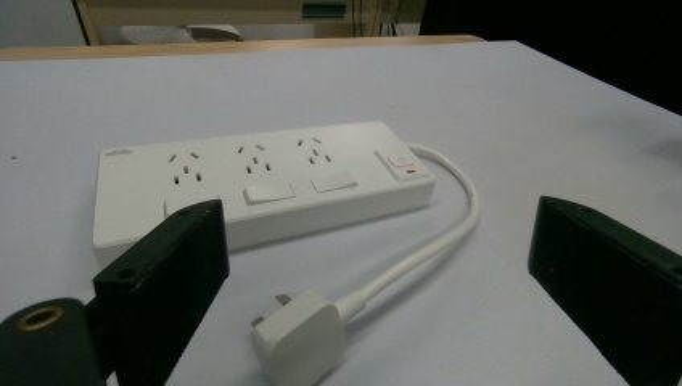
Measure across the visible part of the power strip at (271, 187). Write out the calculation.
True size ≈ 20.8 cm
Endpoints: (96, 208), (426, 170)
Size in the image = √((426 − 96)² + (208 − 170)²) = 332 px
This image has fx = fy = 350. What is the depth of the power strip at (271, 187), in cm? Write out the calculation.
Depth = focal length × true size / size in the image = 350 × 20.8 / 332 = 21.9 cm
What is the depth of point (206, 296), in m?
0.09
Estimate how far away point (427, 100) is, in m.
0.41
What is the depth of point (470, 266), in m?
0.23
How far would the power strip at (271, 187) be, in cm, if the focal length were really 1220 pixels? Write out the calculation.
Depth = focal length × true size / size in the image = 1220 × 20.8 / 332 = 76.4 cm
